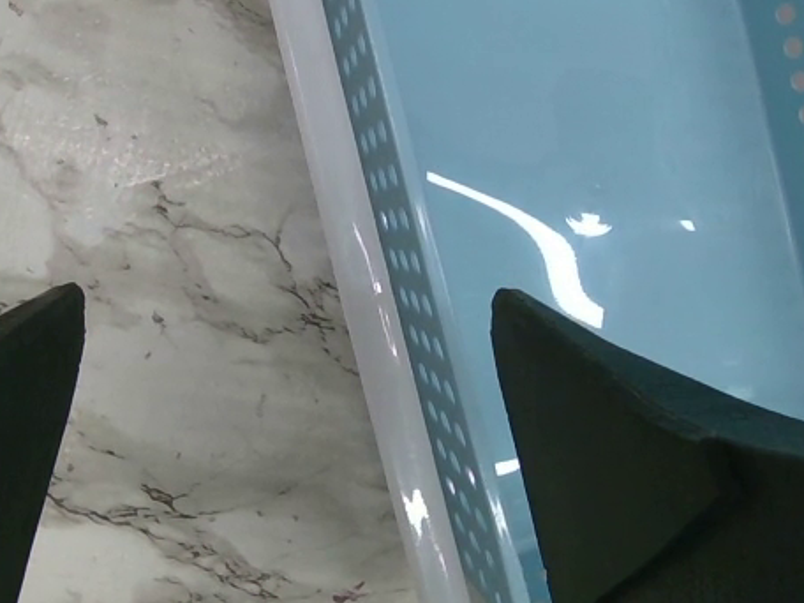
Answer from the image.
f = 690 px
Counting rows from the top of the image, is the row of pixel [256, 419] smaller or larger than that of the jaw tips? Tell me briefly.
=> The row number is larger for pixel [256, 419].
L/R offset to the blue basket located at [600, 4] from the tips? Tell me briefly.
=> 0.133 m to the right, more or less.
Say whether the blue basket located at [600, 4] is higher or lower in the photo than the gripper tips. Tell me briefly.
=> The blue basket located at [600, 4] is higher in the photo.
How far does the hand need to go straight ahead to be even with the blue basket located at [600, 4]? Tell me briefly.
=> Approx. 0.189 m.
